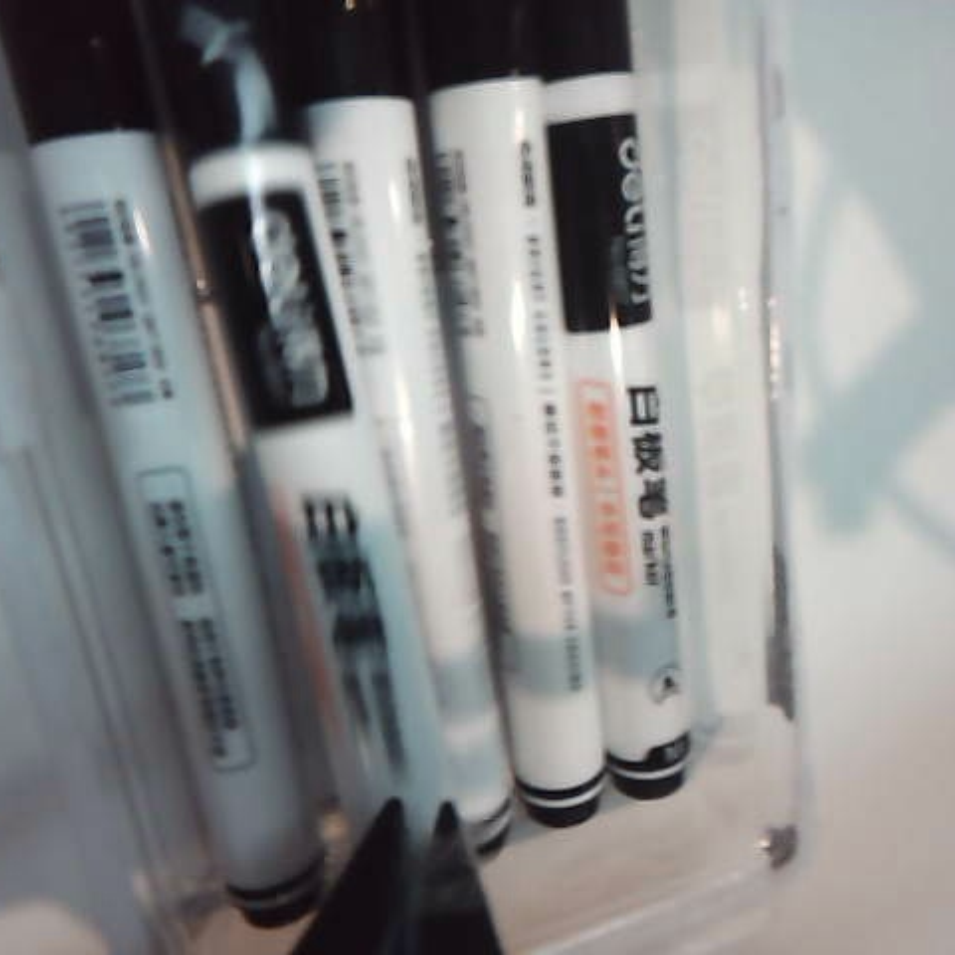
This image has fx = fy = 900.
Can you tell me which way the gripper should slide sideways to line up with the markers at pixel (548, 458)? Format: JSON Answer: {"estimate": "right"}
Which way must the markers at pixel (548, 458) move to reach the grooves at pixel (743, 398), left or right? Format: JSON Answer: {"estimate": "right"}
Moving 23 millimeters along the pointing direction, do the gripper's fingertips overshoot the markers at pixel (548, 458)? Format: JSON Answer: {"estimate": false}
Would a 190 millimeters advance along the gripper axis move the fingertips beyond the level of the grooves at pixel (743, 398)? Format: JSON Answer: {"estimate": true}
